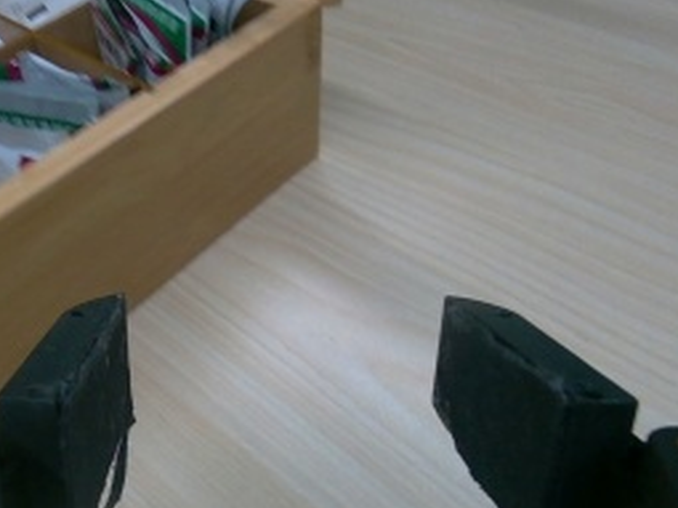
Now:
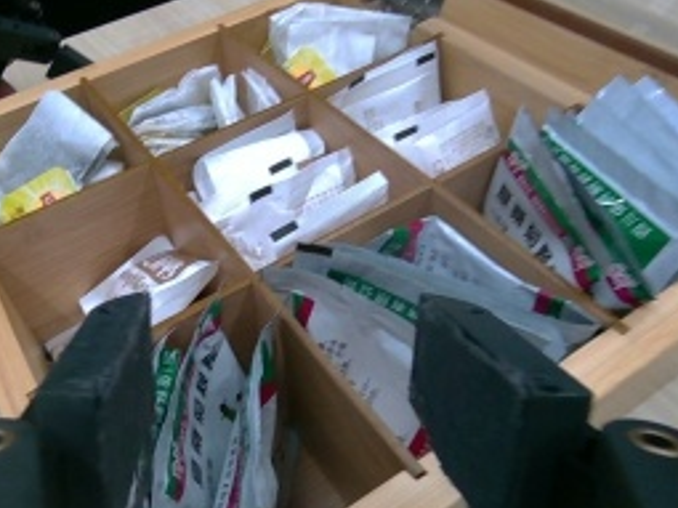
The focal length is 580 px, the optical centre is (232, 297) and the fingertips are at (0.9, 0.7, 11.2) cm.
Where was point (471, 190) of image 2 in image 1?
[80, 37]
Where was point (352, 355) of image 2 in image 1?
out of view
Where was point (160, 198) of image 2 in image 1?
out of view
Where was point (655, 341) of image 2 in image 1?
[172, 92]
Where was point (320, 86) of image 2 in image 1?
out of view
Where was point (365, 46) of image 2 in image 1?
out of view
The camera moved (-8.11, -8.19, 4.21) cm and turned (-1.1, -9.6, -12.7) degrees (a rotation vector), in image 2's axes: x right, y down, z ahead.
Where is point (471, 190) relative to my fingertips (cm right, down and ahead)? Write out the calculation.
Same point in image 1: (80, 37)
Lens distortion: small
With the camera's turn undone = (80, 37) rotated by (1.1, 9.6, 12.7) degrees = (239, 13)
Disparity in x = 239 - 471 = -232 px
Pixels from centre = 239 - 232 = 7 px
Depth = (focal length × move right - pixels from centre × move ahead) / disparity = (580 × (-8.11) - 7 × 4.21) / (-232) = (-4703.8 - 29.47) / (-232) = -4733.27 / (-232) = 20.4 cm
Right of the camera = (x - centre x) × depth / focal length = (471 - 232) × 20.4 / 580 = 8.4 cm
Down from the camera = (y - centre y) × depth / focal length = (190 - 297) × 20.4 / 580 = -3.8 cm
From the fingertips = (right, down, depth) - fingertips = (8.4, -3.8, 20.4) - (0.9, 0.7, 11.2) = (7.5, -4.5, 9.2) cm
If I closed now, would that point be between the fingertips? no
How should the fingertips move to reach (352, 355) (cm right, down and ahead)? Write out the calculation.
Same point in image 1: out of view, so can't triangulate
Depth ≈ 17.2 cm
Right of the camera = (x - centre x) × depth / focal length = (352 - 232) × 17.2 / 580 = 3.6 cm
Down from the camera = (y - centre y) × depth / focal length = (355 - 297) × 17.2 / 580 = 1.7 cm
From the fingertips = (right, down, depth) - fingertips = (3.6, 1.7, 17.2) - (0.9, 0.7, 11.2) = (2.7, 1.0, 6.0) cm
If I closed now, would that point be between the fingertips? no
